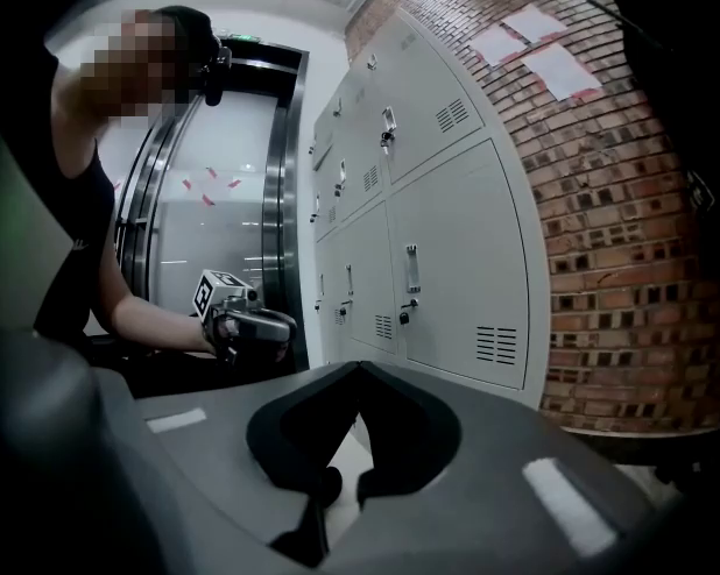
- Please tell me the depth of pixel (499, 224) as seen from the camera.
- 23.0 cm
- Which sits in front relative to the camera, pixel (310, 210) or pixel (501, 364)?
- pixel (501, 364)
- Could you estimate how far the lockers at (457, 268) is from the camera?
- 30.2 cm
